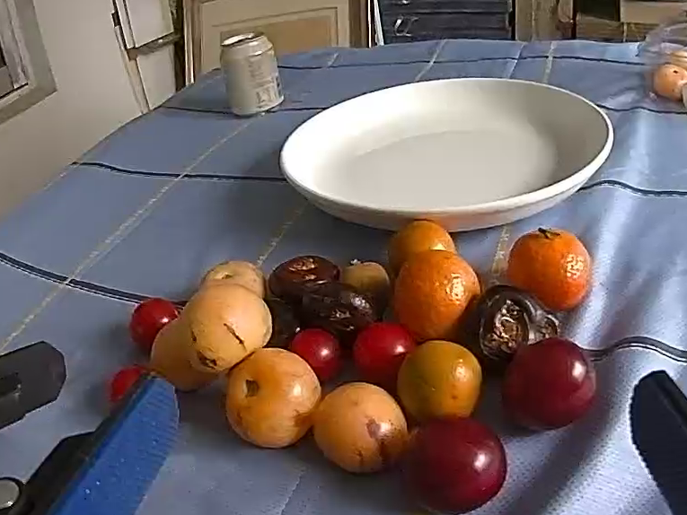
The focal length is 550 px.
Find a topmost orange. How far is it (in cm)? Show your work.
Pixel: (435, 293)
Edge pixels: (410, 331), (456, 253)
Span in the image = √((456 - 410)² + (331 - 253)²) = 91 px
Actual span ≈ 4.4 cm
Distance = focal length × actual span / span in the image = 550 × 4.4 / 91 = 26.6 cm
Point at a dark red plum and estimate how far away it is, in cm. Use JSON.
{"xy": [456, 464], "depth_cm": 18.5}
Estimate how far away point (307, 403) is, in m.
0.223
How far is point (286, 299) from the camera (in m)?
0.298
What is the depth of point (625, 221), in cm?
34.8
